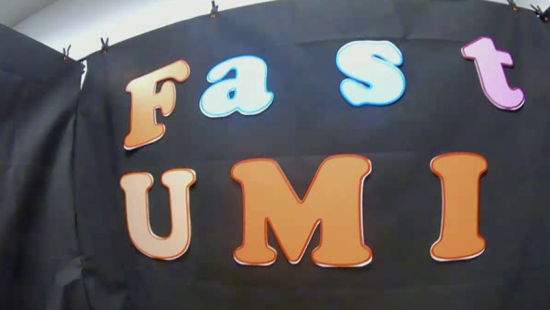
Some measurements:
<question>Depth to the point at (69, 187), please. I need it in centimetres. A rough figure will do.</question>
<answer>approximately 105 centimetres</answer>
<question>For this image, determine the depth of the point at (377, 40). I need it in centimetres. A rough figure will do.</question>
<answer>approximately 87 centimetres</answer>
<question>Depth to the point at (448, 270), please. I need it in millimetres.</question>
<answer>approximately 623 millimetres</answer>
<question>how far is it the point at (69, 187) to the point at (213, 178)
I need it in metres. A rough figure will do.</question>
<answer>approximately 0.69 metres</answer>
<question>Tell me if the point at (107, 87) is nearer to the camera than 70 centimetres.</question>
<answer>nope</answer>
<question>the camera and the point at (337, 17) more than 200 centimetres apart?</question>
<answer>nope</answer>
